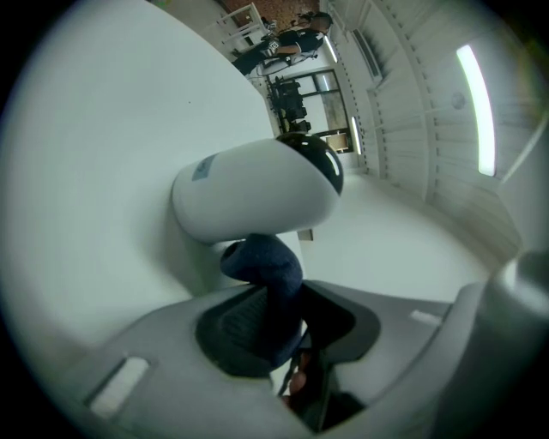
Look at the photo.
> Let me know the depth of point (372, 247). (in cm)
117.3 centimeters
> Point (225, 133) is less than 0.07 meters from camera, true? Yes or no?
no
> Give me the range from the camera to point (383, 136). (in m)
2.462 meters
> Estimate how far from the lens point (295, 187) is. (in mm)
61 millimeters
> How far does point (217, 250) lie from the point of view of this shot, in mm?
107 millimeters
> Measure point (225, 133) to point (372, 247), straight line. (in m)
1.518 meters
